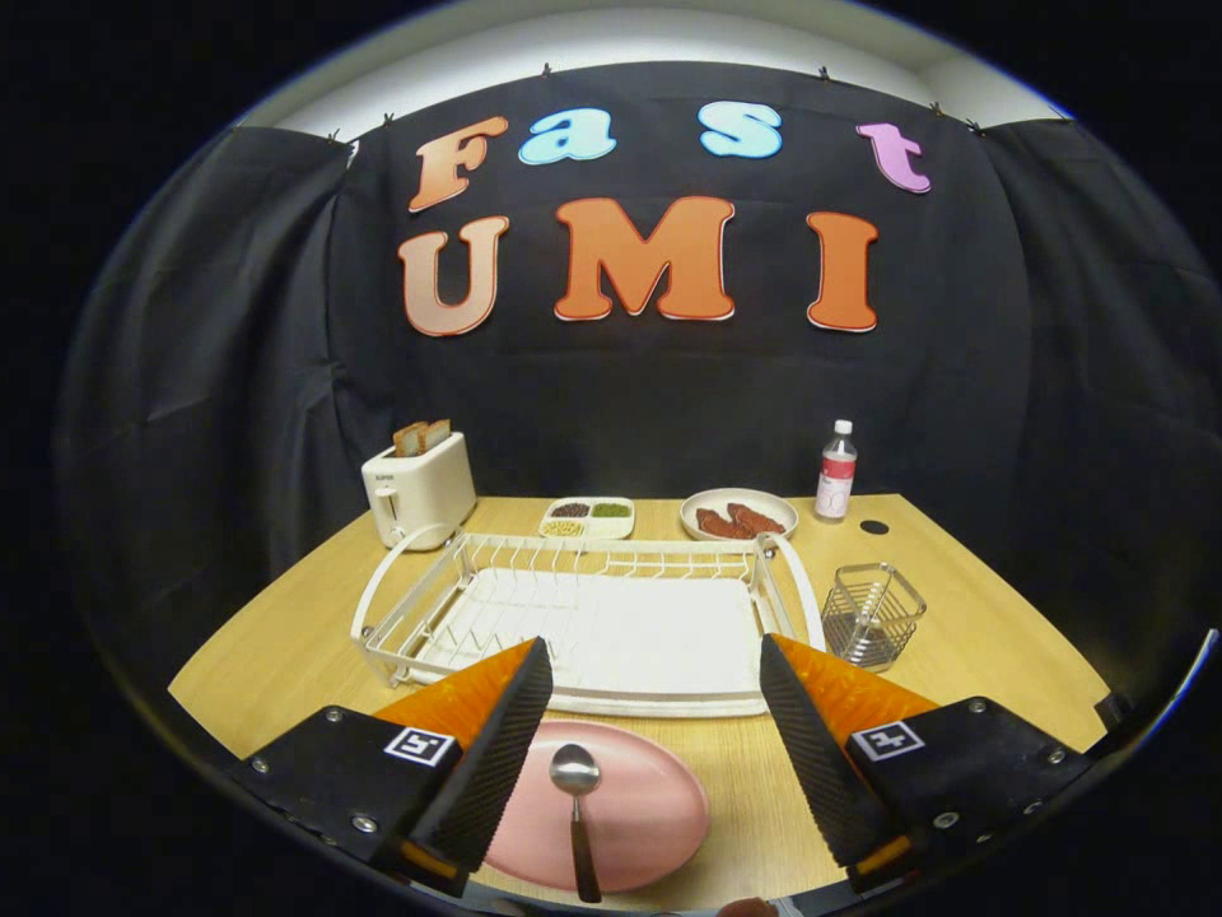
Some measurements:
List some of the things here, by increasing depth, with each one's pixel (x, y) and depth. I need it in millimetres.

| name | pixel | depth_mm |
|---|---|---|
| wire mesh basket | [871, 613] | 365 |
| white dish rack | [628, 628] | 422 |
| white toaster | [406, 496] | 523 |
| clear plastic bottle | [839, 456] | 623 |
| white divided tray | [588, 526] | 644 |
| white round plate | [772, 506] | 697 |

